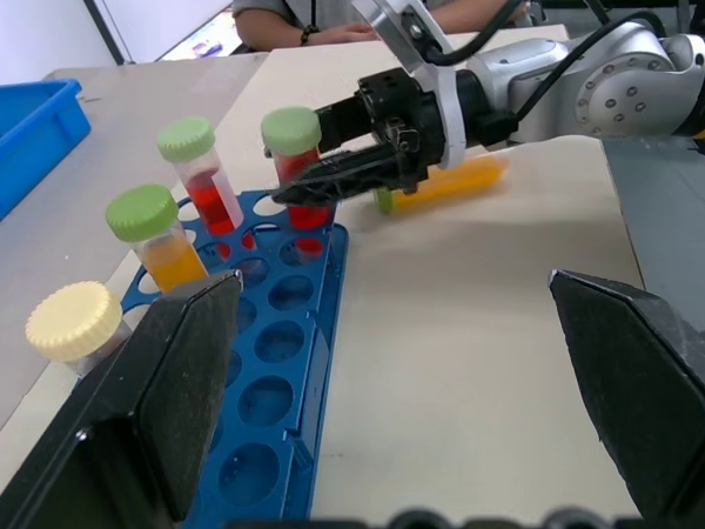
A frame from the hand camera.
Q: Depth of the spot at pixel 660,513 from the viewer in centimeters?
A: around 6.8cm
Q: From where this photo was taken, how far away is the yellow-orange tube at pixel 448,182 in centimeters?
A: around 36.2cm
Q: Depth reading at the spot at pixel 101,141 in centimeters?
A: around 54.1cm
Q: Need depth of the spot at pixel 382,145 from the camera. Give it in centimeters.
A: around 26.3cm
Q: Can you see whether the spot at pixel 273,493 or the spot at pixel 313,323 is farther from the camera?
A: the spot at pixel 313,323
